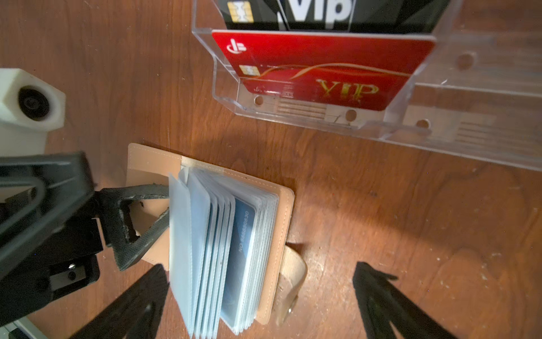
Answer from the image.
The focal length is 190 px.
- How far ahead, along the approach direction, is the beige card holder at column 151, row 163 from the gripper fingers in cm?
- 9.8cm
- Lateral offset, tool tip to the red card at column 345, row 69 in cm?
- 3.5cm right
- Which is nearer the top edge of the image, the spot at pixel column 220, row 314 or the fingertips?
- The fingertips
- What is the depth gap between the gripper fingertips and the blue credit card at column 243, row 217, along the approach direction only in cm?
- 3.1cm
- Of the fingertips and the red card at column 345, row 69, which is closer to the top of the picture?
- The red card at column 345, row 69
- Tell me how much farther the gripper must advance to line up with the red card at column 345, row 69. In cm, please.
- 2.9cm
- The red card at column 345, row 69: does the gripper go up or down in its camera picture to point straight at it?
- Up
